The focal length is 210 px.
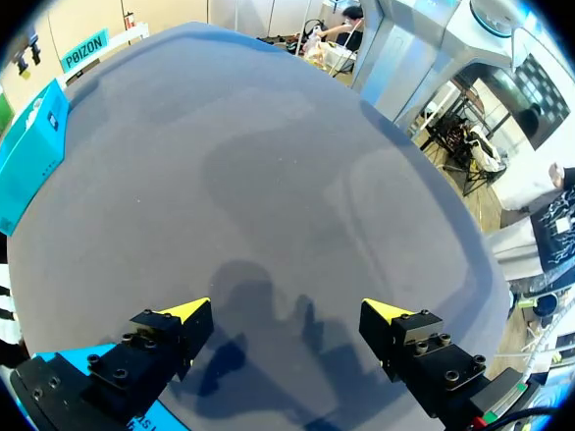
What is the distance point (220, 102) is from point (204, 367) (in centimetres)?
41.8

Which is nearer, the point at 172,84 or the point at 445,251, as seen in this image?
the point at 445,251

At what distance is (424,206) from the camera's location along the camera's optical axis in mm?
315

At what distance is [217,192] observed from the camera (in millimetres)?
262

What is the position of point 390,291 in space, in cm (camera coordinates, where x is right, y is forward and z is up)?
(14.1, 24.6, -10.2)

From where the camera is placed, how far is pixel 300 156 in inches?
12.08

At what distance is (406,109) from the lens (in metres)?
0.628

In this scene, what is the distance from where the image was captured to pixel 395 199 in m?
0.308

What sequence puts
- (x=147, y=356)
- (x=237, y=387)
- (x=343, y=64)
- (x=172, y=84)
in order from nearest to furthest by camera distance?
(x=147, y=356) → (x=237, y=387) → (x=172, y=84) → (x=343, y=64)

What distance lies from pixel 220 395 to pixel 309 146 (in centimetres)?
37.0

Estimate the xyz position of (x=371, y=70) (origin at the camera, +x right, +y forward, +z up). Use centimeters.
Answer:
(30.2, 57.2, 53.0)

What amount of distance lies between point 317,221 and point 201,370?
0.780ft

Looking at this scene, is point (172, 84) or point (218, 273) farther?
point (172, 84)

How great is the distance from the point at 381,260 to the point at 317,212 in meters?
0.112

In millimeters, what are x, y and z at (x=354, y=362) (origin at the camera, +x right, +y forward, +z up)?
(85, 202, -183)

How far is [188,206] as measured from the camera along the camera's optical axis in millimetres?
248

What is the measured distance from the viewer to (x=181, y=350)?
6.7 cm

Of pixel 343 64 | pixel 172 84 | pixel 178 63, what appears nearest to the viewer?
pixel 172 84

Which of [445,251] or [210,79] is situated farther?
[210,79]

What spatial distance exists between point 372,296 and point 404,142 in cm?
32.6

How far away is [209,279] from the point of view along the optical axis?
219mm

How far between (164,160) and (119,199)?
0.094 meters

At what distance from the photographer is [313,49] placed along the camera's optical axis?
5.640ft
